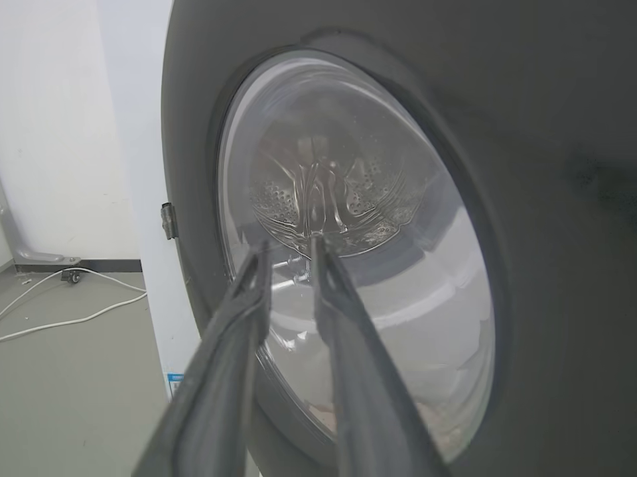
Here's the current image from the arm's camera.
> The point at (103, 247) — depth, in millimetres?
1063 millimetres
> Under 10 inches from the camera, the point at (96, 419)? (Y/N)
N
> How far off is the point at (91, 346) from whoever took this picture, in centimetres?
80.2 centimetres
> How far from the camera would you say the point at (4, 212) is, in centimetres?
95.1 centimetres
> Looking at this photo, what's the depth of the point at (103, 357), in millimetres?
772 millimetres
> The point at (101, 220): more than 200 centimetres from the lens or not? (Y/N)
N
